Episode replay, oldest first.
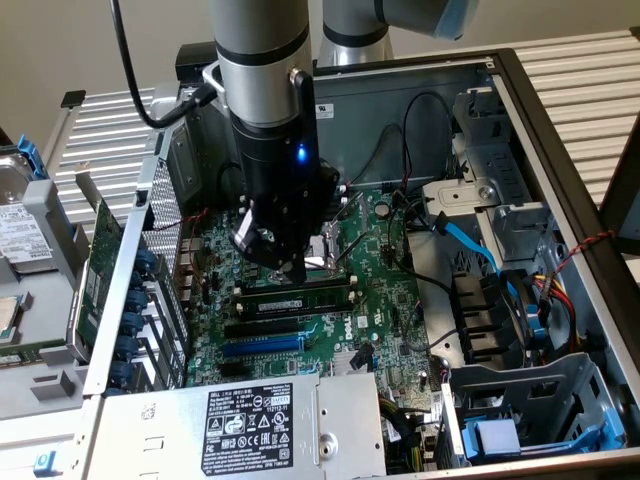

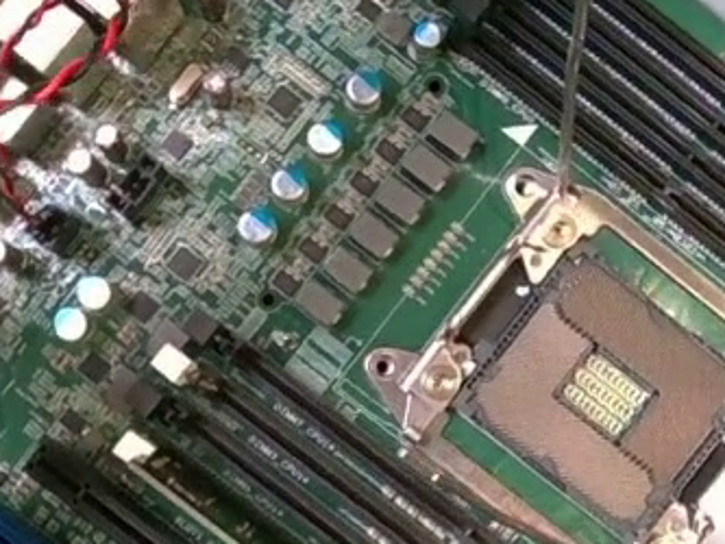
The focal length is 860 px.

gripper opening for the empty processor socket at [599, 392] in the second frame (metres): 0.06
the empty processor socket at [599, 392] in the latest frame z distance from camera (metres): 0.21
